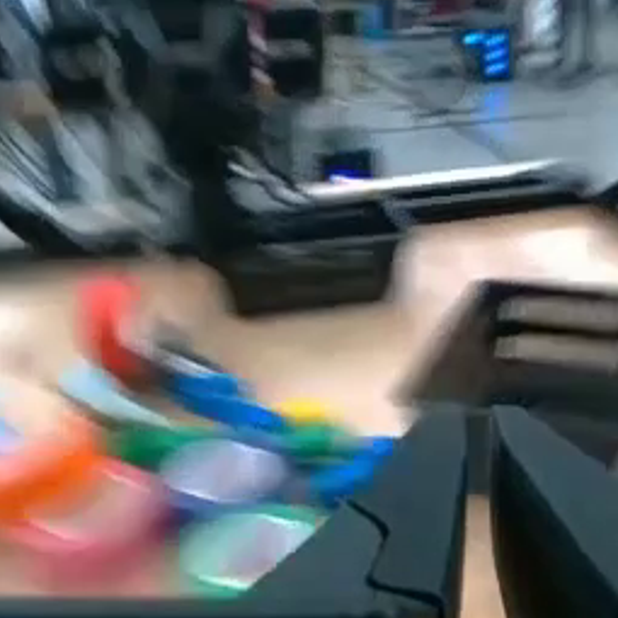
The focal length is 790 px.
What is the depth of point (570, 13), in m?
4.34
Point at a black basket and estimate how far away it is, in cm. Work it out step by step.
Position in the image: (318, 262)
Opposite edges: (219, 270), (399, 246)
Apparent span = √((399 - 219)² + (270 - 246)²) = 182 px
True span ≈ 13.1 cm
Distance from the camera = focal length × true span / apparent span = 790 × 13.1 / 182 = 56.9 cm
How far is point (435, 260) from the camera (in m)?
0.68
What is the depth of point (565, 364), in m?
0.48
